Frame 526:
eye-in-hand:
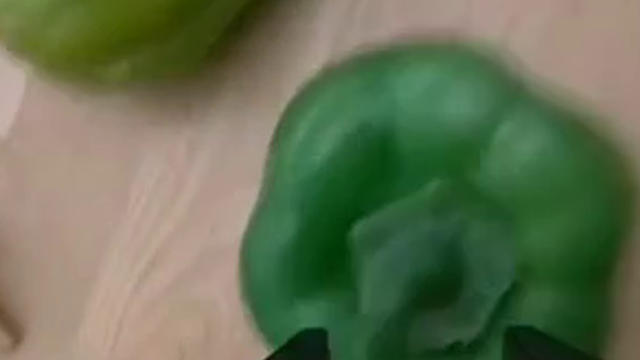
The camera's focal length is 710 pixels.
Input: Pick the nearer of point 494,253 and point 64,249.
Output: point 494,253
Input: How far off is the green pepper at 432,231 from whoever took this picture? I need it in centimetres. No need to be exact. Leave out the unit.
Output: 12
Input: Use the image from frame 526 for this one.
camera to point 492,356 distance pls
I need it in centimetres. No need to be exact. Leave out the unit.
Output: 12
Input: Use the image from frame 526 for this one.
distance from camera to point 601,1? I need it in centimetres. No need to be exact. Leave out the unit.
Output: 19
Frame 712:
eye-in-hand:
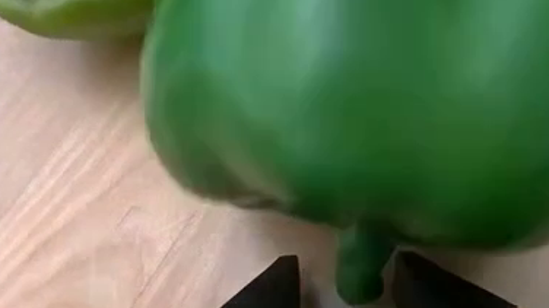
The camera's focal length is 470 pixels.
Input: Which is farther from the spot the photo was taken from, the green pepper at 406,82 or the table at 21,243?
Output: table
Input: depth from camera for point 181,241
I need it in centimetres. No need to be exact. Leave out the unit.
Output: 12
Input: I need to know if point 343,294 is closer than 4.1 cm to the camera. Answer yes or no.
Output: no
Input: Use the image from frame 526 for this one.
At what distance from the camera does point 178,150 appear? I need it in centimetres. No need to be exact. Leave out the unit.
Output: 22
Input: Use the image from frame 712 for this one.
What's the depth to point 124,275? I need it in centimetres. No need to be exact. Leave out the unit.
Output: 12
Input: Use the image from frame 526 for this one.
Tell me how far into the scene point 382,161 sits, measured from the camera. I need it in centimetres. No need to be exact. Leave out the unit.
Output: 13
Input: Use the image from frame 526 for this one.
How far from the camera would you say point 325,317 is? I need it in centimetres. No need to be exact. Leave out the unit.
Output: 13
